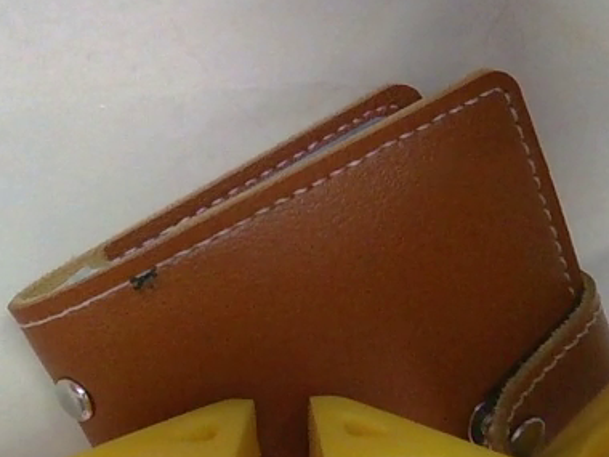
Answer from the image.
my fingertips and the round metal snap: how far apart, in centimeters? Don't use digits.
three centimetres
